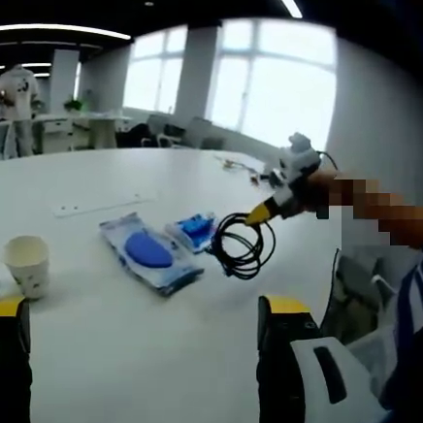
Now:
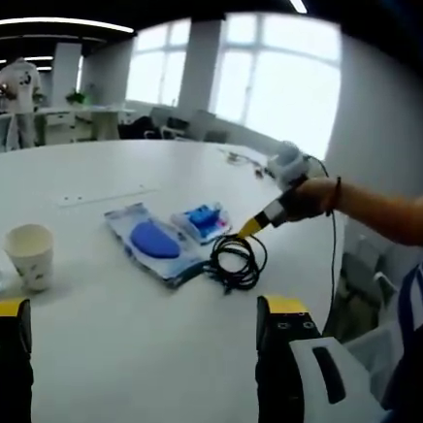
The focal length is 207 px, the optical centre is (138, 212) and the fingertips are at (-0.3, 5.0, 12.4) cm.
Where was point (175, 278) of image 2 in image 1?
[167, 286]
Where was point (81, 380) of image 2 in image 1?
[78, 384]
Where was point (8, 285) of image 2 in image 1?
[6, 293]
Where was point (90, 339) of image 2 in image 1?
[86, 345]
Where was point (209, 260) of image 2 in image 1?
[201, 268]
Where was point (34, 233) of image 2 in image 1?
[31, 244]
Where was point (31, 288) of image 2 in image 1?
[29, 297]
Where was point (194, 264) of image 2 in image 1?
[187, 273]
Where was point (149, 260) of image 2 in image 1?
[143, 270]
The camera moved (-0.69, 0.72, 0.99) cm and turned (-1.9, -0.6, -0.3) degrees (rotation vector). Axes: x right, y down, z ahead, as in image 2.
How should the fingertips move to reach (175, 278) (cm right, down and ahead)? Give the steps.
Match in image 1: (167, 286)
Lens distortion: small
Without the rotation = (167, 286) rotated by (1.9, 0.6, 0.3) degrees = (169, 279)
Parallax in x = 169 - 175 = -6 px, too small to triangulate
Estimated depth ≈ 29.9 cm
Right of the camera ≈ 5.7 cm
Down from the camera ≈ 9.9 cm
Offset = (right, down, depth) - fingertips = (5.7, 9.9, 29.9) - (-0.3, 5.0, 12.4) = (6.0, 4.9, 17.5) cm
Between the fingers? no
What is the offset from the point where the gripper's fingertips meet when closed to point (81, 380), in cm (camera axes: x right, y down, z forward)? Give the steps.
Match in image 1: (78, 384)
Lens distortion: too large to triangulate
Estimated depth ≈ 16.8 cm
Right of the camera ≈ -6.3 cm
Down from the camera ≈ 18.9 cm
Offset = (right, down, depth) - fingertips = (-6.3, 18.9, 16.8) - (-0.3, 5.0, 12.4) = (-6.0, 13.9, 4.4) cm
Between the fingers? no
